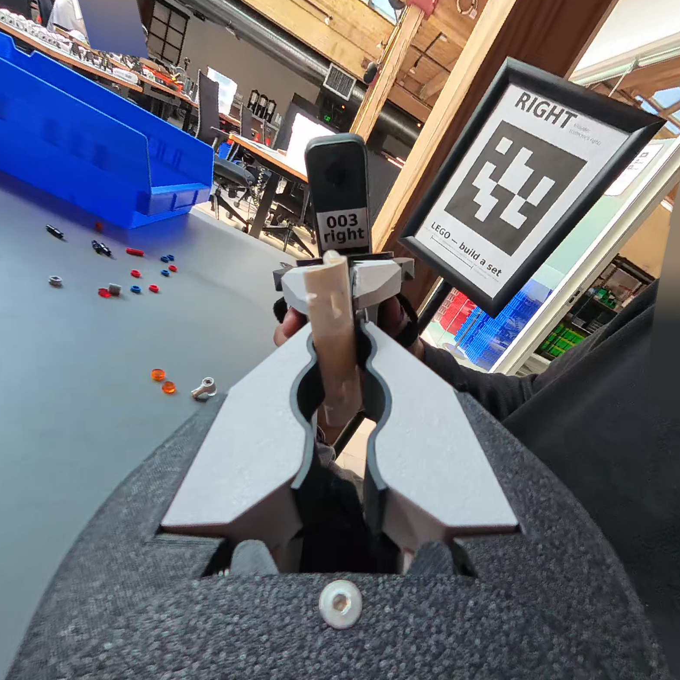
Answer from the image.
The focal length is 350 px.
the depth at the surface at 586,200 in cm? Roughly is fine.

50

The surface at 228,320 — depth in cm? Roughly is fine.

34

How far does the camera sit from the surface at 465,60 in cm? Roughly is fine.

72

How far off is the surface at 396,526 from whoever took this picture in cm? Roughly is fine.

7

Depth estimate for the surface at 227,212, please. Give it in cm. Roughly is fine.

374

